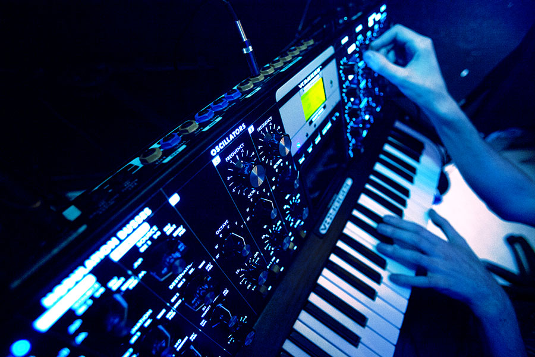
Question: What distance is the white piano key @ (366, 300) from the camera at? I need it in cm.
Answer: Close to 42.8 cm.

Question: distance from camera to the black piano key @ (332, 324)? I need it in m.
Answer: I'd say 0.396 m.

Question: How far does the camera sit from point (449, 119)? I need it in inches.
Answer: 20.7 in.

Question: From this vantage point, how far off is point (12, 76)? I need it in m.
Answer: I'd estimate 0.358 m.

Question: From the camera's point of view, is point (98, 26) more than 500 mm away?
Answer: No

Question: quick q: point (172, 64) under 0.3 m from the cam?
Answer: No

